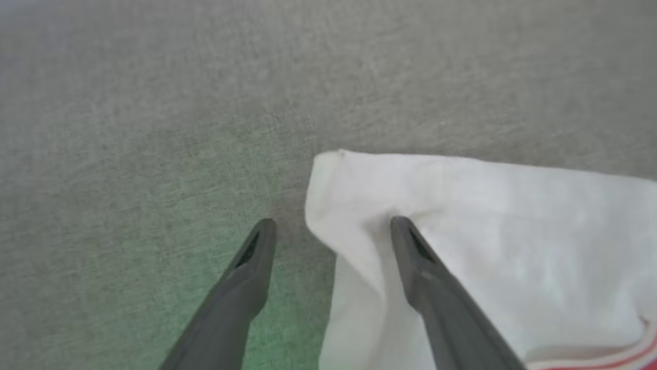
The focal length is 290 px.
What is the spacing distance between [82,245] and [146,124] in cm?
5.9

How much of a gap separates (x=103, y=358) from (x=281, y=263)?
0.086 m

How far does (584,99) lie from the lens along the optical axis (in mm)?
129

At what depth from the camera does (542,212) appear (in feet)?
0.389

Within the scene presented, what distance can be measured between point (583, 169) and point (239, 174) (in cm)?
15.6

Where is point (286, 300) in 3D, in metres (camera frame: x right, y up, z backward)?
(-0.017, -0.049, -0.122)

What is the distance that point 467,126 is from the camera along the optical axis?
0.128m

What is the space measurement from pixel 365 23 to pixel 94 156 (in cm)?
13.7

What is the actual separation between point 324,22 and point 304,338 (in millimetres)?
142

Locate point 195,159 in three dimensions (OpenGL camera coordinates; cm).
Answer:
(-5.8, 1.1, -12.7)

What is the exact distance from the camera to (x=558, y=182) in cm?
12.1

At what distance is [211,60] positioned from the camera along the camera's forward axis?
0.432 feet

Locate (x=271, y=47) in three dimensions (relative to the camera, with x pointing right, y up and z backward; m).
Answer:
(-0.026, 0.064, -0.132)

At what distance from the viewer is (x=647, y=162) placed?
0.415 ft

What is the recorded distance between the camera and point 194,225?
0.124m

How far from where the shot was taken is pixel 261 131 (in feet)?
0.420

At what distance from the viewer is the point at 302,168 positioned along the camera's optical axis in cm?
12.6

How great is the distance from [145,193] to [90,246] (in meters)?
0.033
